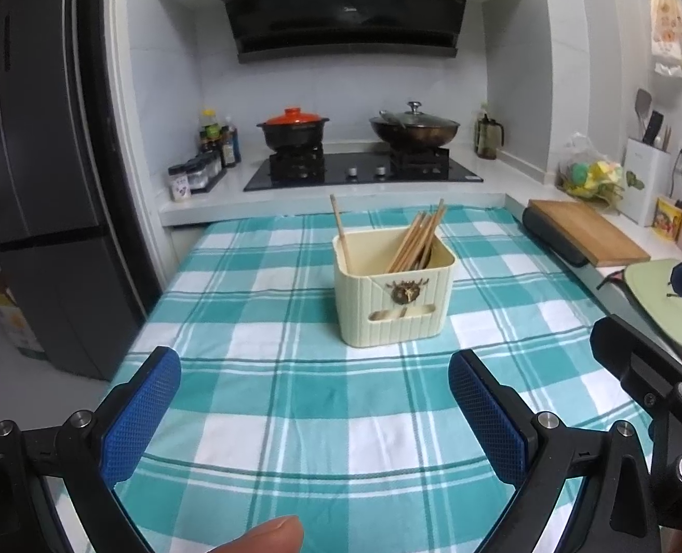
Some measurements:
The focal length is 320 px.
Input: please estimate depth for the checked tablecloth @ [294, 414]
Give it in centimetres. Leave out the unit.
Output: 35.7
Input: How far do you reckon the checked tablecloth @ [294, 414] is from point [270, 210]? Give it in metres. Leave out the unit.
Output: 0.592
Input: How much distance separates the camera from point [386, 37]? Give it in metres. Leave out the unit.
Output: 0.949
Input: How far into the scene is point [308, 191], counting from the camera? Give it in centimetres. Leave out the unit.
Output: 85.4
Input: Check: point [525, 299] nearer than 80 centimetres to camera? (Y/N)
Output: Y
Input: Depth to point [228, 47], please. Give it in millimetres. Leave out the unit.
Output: 1001
